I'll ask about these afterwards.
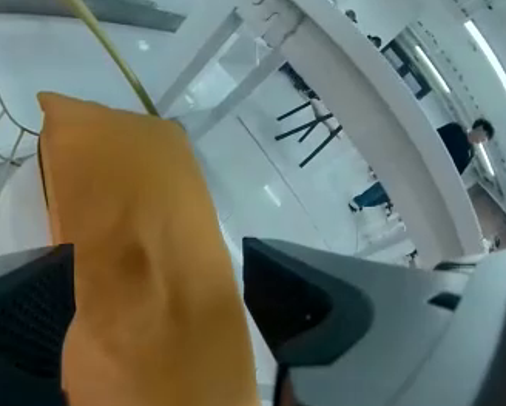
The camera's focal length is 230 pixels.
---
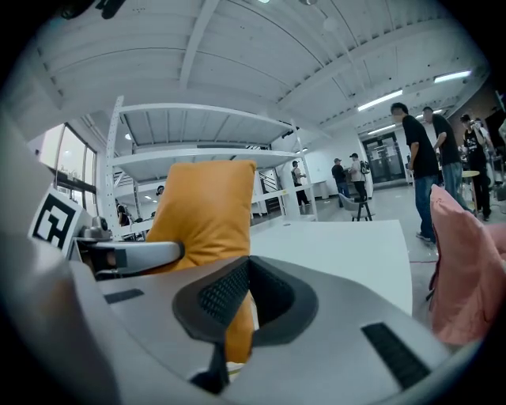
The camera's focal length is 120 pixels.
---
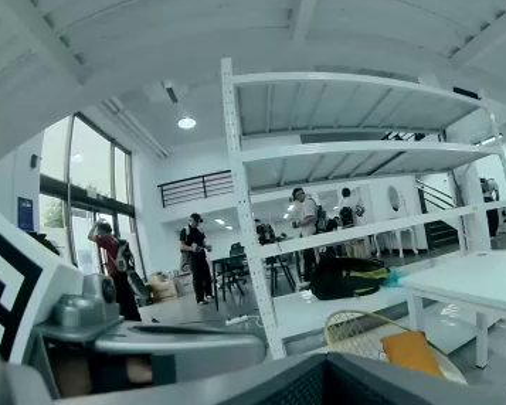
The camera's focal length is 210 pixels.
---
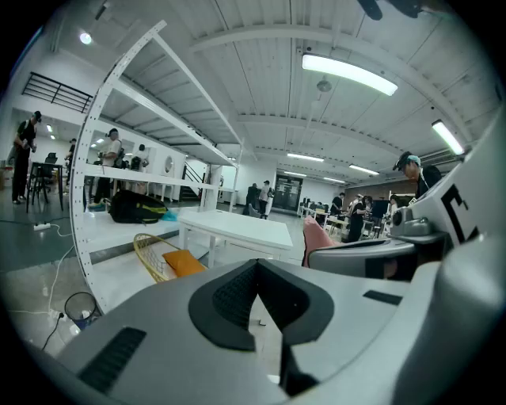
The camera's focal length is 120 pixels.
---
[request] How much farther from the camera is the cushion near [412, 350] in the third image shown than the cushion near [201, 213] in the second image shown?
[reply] 31.9 cm.
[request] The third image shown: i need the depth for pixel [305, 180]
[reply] Approx. 155.6 cm.
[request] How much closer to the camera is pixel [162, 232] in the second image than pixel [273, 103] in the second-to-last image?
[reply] 119.0 cm.
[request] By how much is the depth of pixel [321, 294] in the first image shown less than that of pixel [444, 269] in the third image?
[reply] 57.2 cm.
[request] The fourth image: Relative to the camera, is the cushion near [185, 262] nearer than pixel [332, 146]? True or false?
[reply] True.
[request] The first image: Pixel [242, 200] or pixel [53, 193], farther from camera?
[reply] Pixel [242, 200].
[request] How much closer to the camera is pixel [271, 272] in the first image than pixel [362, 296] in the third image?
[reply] 84.4 cm.
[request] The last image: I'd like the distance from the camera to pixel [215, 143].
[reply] Approx. 211.5 cm.
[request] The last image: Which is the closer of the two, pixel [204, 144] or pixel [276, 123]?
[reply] Pixel [204, 144].
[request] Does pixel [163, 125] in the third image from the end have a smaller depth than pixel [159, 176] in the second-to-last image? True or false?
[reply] True.
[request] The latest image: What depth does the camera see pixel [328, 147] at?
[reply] Approx. 316.7 cm.
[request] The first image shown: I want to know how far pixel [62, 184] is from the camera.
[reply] Approx. 12.8 cm.
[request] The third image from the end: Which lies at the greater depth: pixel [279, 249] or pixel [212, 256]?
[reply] Pixel [279, 249].
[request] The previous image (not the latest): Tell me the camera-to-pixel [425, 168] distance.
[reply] Approx. 148.4 cm.
